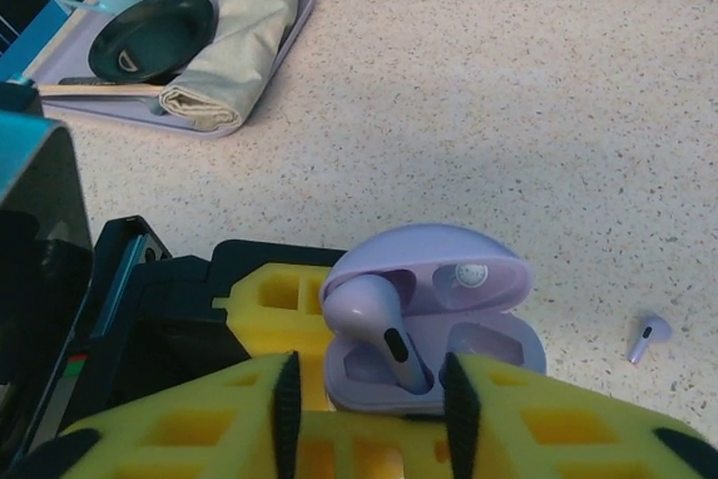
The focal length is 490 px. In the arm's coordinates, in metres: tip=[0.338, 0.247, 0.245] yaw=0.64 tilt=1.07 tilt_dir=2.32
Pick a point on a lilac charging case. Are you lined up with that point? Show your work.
Lilac charging case: pixel (451, 317)
Going straight down, the gripper lands at: (382, 391)
Error right in the picture ≈ 0.015 m
Error up in the picture ≈ 0.017 m
Picture right, in the arm's axes = (cos(yaw), sin(yaw)) = (cos(0.64), sin(0.64)) = (0.802, 0.597)
Picture up, in the arm's axes = (-sin(yaw), cos(yaw)) = (-0.597, 0.802)
Move = error right × picture right + error up × picture up = 0.015 × (0.802, 0.597) + 0.017 × (-0.597, 0.802) = (0.002, 0.023) m
Target = tip + move = (0.338, 0.247) + (0.002, 0.023) = (0.340, 0.270) m
Length of the move = √(0.002² + 0.023²) = 0.023 m
Lined up (within 0.02 m)? 0.023 ≥ 0.02, so no
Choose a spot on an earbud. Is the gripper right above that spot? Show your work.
Earbud: pixel (361, 311)
Going straight down, the gripper lands at: (382, 391)
Error right in the picture ≈ -0.003 m
Error up in the picture ≈ 0.015 m
Picture right, in the arm's axes = (cos(yaw), sin(yaw)) = (cos(0.64), sin(0.64)) = (0.802, 0.597)
Picture up, in the arm's axes = (-sin(yaw), cos(yaw)) = (-0.597, 0.802)
Move = error right × picture right + error up × picture up = -0.003 × (0.802, 0.597) + 0.015 × (-0.597, 0.802) = (-0.011, 0.010) m
Target = tip + move = (0.338, 0.247) + (-0.011, 0.010) = (0.327, 0.257) m
Length of the move = √((-0.011)² + 0.010²) = 0.015 m
Lined up (within 0.02 m)? 0.015 < 0.02, so yes
